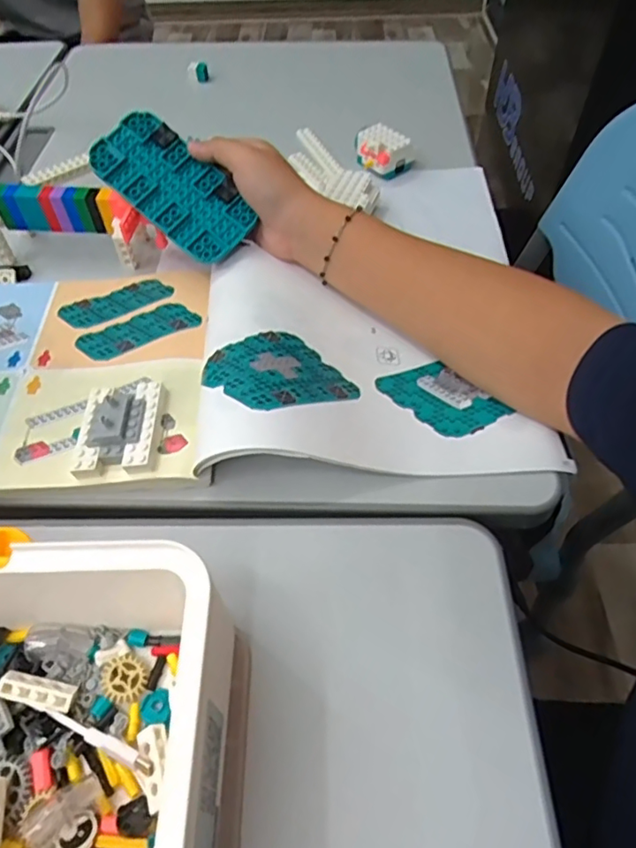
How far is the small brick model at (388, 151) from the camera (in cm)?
55.1
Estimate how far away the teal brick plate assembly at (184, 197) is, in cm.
42.1
